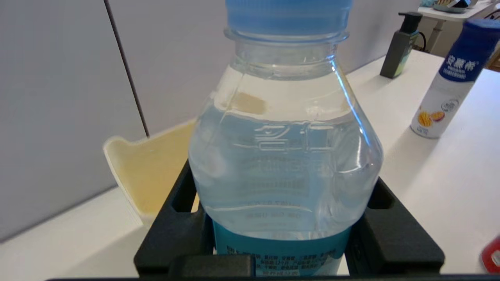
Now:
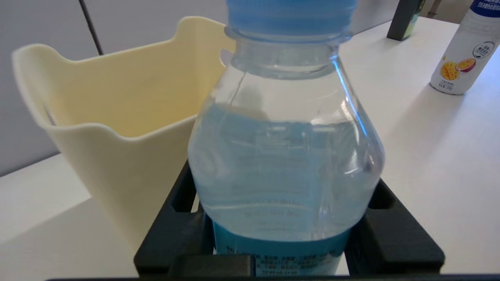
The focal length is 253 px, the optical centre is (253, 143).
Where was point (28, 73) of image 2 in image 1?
[116, 159]
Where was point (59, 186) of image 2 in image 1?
[114, 217]
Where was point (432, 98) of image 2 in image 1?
[412, 139]
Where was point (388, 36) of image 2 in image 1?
[381, 74]
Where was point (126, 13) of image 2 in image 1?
[164, 88]
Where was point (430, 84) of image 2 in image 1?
[411, 127]
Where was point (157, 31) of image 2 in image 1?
[186, 97]
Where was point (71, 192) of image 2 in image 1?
[123, 223]
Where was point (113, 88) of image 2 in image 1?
[160, 155]
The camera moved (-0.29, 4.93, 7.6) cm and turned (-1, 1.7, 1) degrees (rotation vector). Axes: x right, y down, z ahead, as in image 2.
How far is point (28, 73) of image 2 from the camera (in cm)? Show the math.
Match in image 1: (116, 159)
Lens distortion: small
Without the rotation = (116, 159) rotated by (1, -1.7, -1) degrees = (107, 157)
Shift in y = 157 − 73 = 84 px
Pixels from centre = 157 − 143 = 14 px
Depth = (focal length × move down − pixels from centre × move ahead) ÷ shift = (253 × 4.93 − 14 × 7.6) ÷ 84 = (1247.29 − 106.4) ÷ 84 = 1140.89 ÷ 84 = 13.6 cm
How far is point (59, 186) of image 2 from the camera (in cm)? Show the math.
Match in image 1: (114, 217)
Lens distortion: small
Without the rotation = (114, 217) rotated by (1, -1.7, -1) degrees = (106, 216)
Shift in x = 106 − 59 = 47 px
Pixels from centre = 106 − 253 = -147 px
Depth = (focal length × move right − pixels from centre × move ahead) ÷ shift = (253 × (-0.29) − (-147) × 7.6) ÷ 47 = (-73.37 − (-1117.2)) ÷ 47 = 1043.83 ÷ 47 = 22.2 cm
